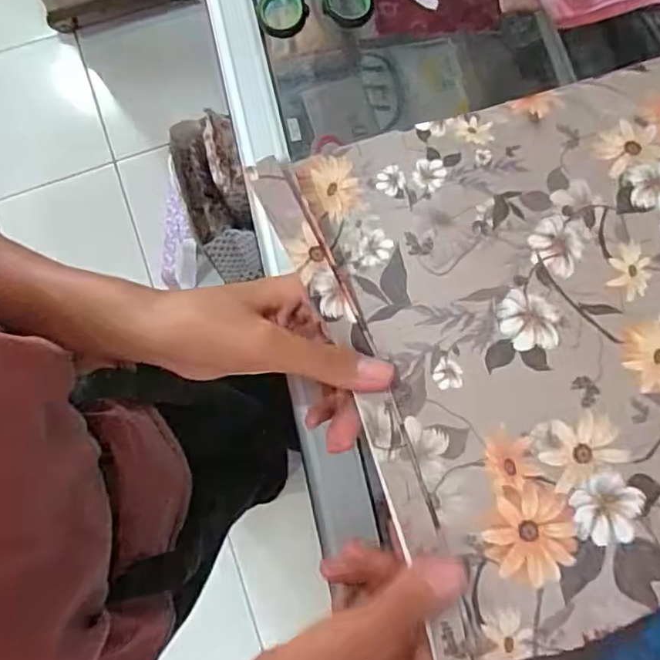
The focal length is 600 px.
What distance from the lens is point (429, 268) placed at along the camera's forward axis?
0.265m

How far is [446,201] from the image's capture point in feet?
0.878

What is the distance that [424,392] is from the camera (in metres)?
0.264

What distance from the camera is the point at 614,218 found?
0.873 feet

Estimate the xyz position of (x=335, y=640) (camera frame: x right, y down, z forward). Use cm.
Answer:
(0.3, 12.1, 26.2)

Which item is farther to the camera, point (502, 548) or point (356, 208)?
point (356, 208)

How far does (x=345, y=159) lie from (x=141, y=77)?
1441mm

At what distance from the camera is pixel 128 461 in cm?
45.4

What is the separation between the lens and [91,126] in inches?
61.74

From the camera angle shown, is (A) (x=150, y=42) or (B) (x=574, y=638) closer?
(B) (x=574, y=638)

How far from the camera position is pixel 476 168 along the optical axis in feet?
0.879

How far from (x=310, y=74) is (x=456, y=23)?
0.193 metres

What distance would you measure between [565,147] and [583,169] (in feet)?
0.043

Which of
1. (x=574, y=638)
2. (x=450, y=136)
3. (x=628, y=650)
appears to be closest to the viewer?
(x=574, y=638)

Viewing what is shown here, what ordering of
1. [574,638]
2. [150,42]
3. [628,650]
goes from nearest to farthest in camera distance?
[574,638], [628,650], [150,42]

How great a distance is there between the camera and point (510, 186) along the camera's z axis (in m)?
0.267

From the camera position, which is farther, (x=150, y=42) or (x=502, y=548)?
(x=150, y=42)

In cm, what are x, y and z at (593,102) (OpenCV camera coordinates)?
(12.8, -11.1, 27.5)

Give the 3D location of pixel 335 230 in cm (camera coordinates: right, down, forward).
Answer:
(0.3, -4.9, 27.9)

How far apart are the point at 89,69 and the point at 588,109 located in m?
1.507

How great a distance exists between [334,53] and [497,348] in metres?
0.378

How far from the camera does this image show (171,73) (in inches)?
58.67

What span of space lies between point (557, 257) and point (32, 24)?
1545 mm
